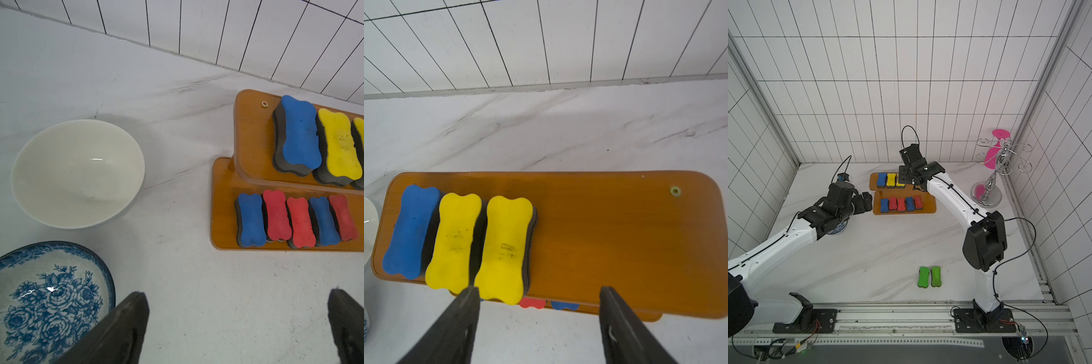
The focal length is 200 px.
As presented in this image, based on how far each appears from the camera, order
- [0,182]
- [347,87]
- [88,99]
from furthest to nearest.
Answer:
[347,87] > [88,99] > [0,182]

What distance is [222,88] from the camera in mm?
390

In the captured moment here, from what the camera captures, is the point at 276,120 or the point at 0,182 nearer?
the point at 276,120

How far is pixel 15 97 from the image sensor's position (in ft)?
1.140

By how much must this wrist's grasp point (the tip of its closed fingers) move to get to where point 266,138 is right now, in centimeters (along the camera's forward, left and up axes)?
(8.8, -5.7, 8.9)

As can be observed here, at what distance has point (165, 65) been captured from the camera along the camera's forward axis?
397 mm

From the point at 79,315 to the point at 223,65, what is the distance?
44.9 centimetres

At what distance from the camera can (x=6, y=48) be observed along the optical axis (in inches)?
14.89

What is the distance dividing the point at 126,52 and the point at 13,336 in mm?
391

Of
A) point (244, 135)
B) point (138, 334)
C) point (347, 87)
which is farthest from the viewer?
point (347, 87)

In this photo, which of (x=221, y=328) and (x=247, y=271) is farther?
(x=247, y=271)

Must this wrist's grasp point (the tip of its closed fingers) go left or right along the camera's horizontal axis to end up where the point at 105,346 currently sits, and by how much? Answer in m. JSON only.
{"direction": "left", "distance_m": 0.048}

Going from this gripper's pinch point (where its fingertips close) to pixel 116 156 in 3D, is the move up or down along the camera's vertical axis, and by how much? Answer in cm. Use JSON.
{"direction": "up", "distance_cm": 8.2}

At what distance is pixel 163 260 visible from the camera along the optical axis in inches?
10.72

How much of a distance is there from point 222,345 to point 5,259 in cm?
23.2

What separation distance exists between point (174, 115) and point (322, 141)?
0.247 m

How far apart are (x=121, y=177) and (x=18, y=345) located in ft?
0.574

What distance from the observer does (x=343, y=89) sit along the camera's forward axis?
1.357ft

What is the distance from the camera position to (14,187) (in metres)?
0.235

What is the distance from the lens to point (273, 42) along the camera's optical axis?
36.6 centimetres

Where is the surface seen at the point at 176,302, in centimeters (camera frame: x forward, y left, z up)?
(25.5, 0.4, -13.7)

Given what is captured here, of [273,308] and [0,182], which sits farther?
[0,182]

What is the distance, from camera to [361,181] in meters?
0.156

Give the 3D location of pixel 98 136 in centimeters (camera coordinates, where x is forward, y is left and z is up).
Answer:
(27.8, 9.5, 5.2)

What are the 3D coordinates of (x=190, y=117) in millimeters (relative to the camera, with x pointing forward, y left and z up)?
(357, -18, 103)

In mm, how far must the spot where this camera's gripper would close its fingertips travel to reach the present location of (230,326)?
197

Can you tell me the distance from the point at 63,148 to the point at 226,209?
0.694ft
